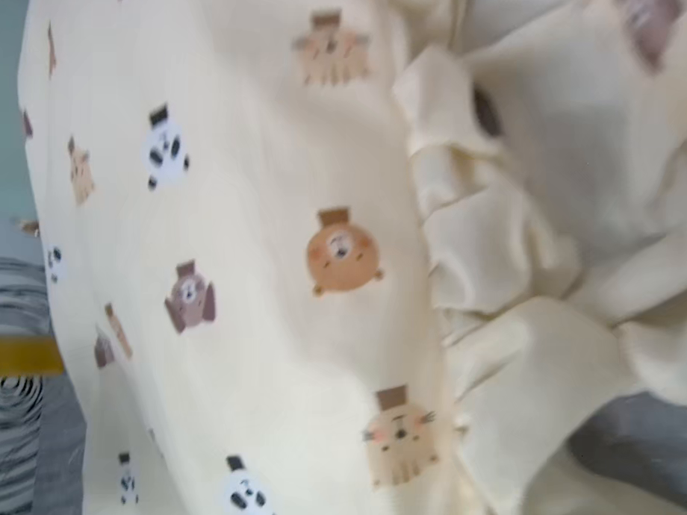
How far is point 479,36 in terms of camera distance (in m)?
0.195

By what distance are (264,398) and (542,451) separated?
108 mm

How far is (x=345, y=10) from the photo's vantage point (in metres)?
0.197

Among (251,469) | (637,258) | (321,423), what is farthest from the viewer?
(251,469)

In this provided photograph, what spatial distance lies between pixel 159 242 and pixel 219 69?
0.079m

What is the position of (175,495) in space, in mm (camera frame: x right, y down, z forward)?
(-89, 122, 293)

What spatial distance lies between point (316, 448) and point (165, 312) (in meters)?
0.104

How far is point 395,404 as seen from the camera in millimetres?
169

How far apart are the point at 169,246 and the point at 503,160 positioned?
15.5 cm

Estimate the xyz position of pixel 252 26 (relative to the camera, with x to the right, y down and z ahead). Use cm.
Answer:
(-3.3, -8.5, 21.4)

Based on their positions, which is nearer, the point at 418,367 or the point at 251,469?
the point at 418,367

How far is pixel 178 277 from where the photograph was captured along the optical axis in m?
0.240

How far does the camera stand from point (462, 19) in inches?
7.73

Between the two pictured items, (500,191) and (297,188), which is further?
(297,188)

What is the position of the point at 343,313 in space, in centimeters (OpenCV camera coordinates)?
(0.1, 1.8, 17.9)

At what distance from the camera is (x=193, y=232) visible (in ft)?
0.755

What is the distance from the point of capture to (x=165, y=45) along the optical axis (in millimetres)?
239

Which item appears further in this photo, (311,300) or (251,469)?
(251,469)

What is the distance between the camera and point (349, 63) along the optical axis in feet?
0.632

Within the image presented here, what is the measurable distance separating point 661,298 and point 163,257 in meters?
0.209

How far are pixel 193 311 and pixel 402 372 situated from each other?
10.5 cm

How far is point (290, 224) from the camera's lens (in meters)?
0.193

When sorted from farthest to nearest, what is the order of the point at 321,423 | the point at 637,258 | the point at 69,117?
the point at 69,117, the point at 321,423, the point at 637,258
